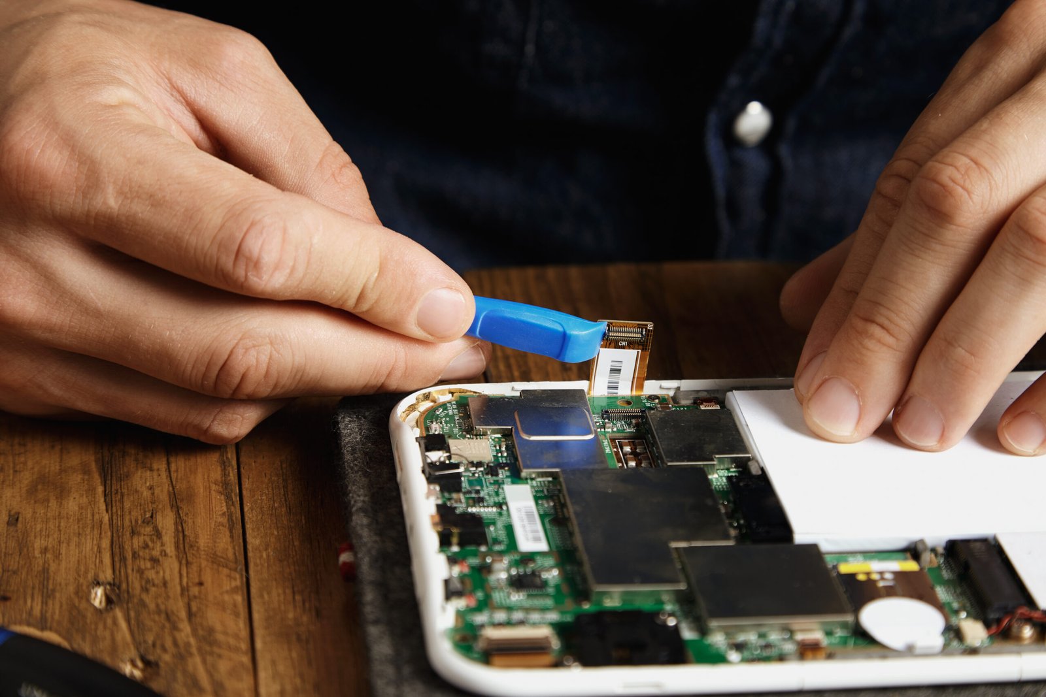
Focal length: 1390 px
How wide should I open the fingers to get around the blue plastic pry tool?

0.009 m or so.

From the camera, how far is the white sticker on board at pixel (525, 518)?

It's 0.254 m away.

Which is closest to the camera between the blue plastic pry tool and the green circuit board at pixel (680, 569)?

It looks like the green circuit board is nearer.

